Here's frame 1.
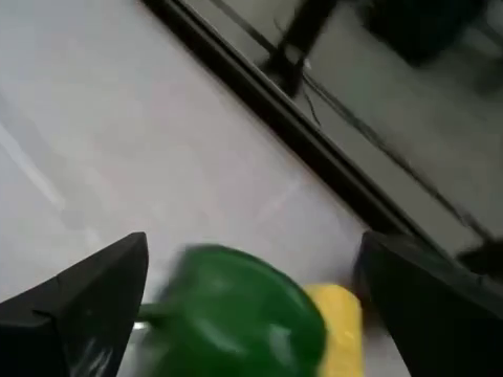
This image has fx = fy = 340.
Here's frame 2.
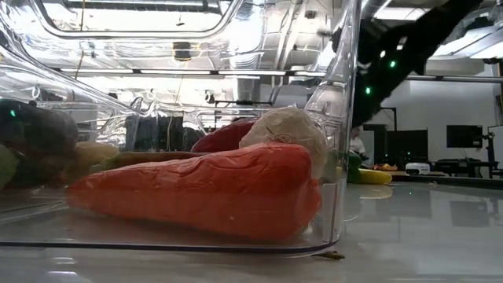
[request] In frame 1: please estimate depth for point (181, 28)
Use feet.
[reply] From where the picture was taken, point (181, 28) is about 1.1 feet away.
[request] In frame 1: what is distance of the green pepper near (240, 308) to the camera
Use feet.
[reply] The green pepper near (240, 308) is at a depth of 0.4 feet.
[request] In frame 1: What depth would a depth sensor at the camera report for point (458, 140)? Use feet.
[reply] Point (458, 140) is at a depth of 6.8 feet.
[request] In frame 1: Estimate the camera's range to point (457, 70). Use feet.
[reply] The camera is separated from point (457, 70) by 8.4 feet.
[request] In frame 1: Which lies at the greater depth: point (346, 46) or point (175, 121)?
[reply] Of point (346, 46) and point (175, 121), the one with the larger depth is point (346, 46).
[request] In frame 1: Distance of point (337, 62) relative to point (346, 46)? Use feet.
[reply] The straight-line distance between point (346, 46) and point (337, 62) is 0.7 feet.
